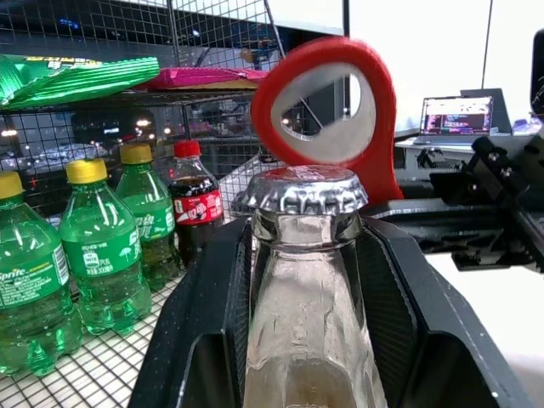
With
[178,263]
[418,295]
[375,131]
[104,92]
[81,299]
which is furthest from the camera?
[178,263]

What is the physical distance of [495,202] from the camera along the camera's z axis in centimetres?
14.8

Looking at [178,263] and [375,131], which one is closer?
[375,131]

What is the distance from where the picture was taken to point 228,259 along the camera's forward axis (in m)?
0.075

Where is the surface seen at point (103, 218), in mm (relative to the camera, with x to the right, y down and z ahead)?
(-150, 12, 291)

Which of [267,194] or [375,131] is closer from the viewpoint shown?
[267,194]

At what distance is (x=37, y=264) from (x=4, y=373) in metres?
0.103

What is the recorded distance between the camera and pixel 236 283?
0.073 meters

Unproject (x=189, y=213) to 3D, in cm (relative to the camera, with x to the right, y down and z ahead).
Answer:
(-10.3, 1.1, 40.2)

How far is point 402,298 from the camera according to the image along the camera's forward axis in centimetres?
6.3

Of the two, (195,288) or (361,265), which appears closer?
(195,288)

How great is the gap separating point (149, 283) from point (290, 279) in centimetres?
34.7

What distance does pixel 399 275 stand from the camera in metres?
0.068

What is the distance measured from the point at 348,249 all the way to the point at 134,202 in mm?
320

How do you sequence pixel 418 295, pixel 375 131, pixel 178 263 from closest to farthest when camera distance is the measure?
pixel 418 295, pixel 375 131, pixel 178 263

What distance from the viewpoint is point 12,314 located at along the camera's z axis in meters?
0.249

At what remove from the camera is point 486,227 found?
0.474ft

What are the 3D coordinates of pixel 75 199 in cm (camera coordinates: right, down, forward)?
(-17.2, -0.5, 28.6)

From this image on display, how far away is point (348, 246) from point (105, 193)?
276mm

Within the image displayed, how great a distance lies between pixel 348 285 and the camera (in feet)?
0.267

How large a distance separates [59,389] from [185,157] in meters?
0.250

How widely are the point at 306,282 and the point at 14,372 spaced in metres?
0.316

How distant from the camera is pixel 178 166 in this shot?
1.321 ft
